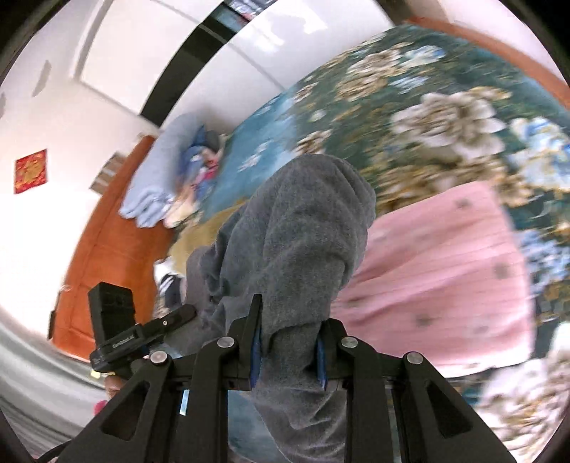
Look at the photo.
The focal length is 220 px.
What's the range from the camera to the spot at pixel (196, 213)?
~121 centimeters.

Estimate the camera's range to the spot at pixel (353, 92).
~61 centimeters.

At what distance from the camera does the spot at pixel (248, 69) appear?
~123 centimeters.

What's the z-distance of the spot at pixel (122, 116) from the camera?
~132 centimeters.

